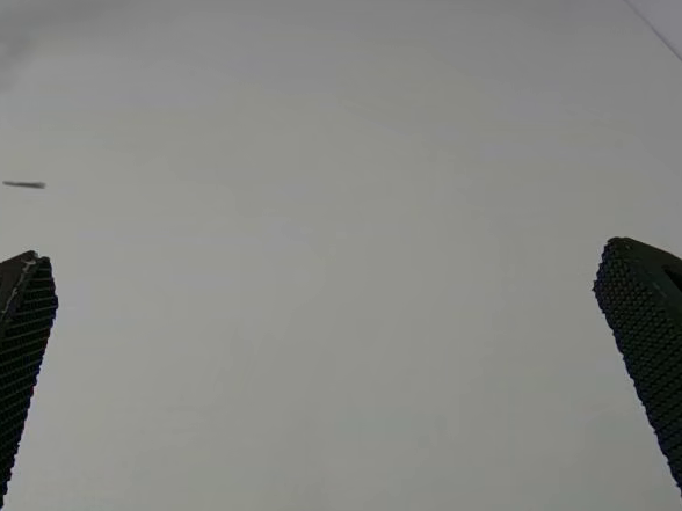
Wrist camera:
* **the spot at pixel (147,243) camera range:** 37 cm
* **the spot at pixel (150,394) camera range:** 29 cm
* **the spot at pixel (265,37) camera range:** 56 cm
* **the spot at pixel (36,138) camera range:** 44 cm
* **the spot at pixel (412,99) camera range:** 50 cm
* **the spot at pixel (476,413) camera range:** 30 cm
